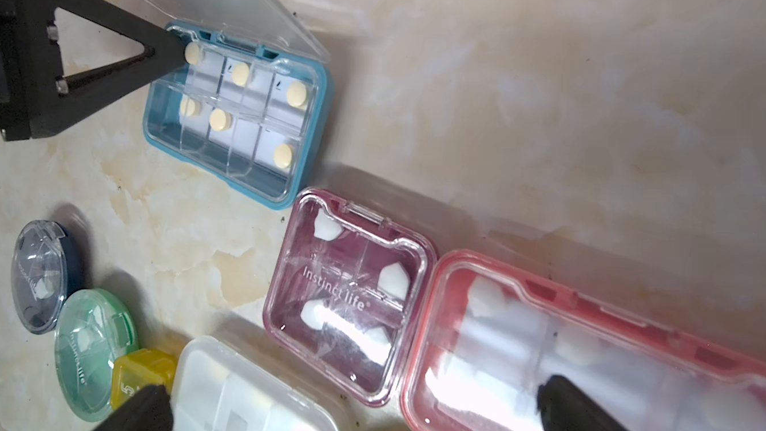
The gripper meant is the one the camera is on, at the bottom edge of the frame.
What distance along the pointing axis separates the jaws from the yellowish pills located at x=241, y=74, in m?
0.139 meters ahead.
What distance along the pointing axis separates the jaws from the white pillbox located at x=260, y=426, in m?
0.051 meters ahead.
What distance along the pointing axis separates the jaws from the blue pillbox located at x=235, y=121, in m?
0.133 meters ahead.
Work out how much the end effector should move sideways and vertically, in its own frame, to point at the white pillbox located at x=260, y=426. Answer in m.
Move 0.046 meters left and 0.083 meters down.
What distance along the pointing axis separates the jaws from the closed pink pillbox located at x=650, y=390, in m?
0.025 meters ahead.
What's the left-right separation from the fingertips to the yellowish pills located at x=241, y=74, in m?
That's 0.061 meters left.
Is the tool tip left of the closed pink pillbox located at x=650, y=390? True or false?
True
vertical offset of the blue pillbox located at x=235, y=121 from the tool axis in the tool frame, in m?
It's 0.027 meters up in the gripper's frame.
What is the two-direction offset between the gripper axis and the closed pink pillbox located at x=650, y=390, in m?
Move 0.098 meters right and 0.026 meters down.
